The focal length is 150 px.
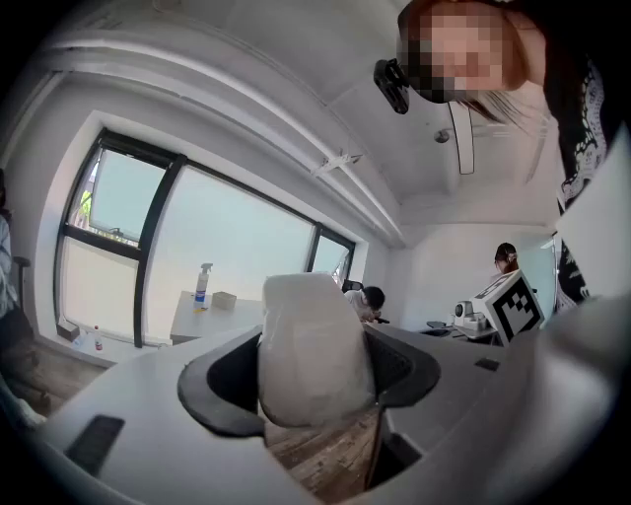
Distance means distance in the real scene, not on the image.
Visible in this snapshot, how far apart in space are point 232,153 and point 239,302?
1.154 meters

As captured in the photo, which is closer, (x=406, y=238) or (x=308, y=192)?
(x=308, y=192)

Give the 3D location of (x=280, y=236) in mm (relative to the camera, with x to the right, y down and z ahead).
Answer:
(-378, -187, 1676)

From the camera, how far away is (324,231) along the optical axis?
6.630 feet

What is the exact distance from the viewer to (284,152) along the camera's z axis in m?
1.109

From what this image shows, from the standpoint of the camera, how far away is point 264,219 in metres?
1.540

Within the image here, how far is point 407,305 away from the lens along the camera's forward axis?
236.9cm

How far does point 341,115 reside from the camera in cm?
155.6

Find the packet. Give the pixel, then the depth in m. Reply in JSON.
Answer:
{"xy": [311, 346], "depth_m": 0.084}

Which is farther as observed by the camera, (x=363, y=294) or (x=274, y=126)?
(x=363, y=294)

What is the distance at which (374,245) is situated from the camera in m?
2.426

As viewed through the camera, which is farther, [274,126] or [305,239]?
[305,239]

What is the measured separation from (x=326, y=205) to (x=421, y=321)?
2486 mm

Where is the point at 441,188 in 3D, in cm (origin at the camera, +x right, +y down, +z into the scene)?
(248.0, -123.8, 223.3)

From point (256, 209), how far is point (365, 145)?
6.277 ft

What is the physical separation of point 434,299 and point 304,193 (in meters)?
2.660

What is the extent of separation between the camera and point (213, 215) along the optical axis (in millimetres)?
1200

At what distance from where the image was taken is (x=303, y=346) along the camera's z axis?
0.275 ft
